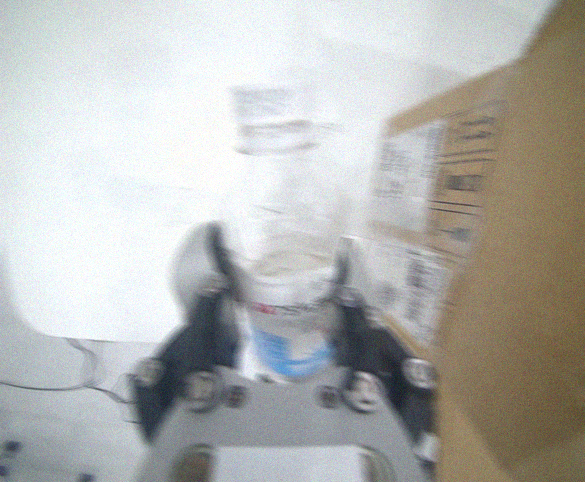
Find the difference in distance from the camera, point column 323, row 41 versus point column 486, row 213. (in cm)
Estimated 11 centimeters.

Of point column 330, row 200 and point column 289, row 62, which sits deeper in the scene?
The more distant is point column 289, row 62.

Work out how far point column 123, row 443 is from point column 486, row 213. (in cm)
Around 173 centimeters, point to point.

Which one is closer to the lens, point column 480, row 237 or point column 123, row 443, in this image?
Point column 480, row 237 is closest.

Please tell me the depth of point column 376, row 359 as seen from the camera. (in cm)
Roughly 7 centimeters.

